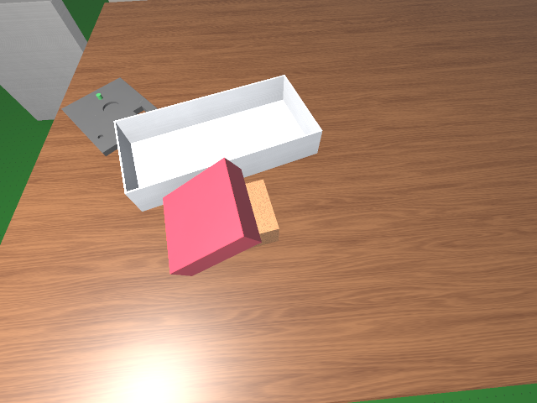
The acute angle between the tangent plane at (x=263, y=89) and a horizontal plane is 90°.
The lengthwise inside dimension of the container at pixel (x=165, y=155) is 24.8 cm.
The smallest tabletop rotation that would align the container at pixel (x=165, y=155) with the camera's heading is 70°.
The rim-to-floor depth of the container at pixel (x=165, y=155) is 4.4 cm.
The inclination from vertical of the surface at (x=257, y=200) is 90°.
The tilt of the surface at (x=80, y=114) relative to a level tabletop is 0°.
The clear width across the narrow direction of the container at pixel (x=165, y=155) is 11.9 cm.
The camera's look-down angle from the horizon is 61°.
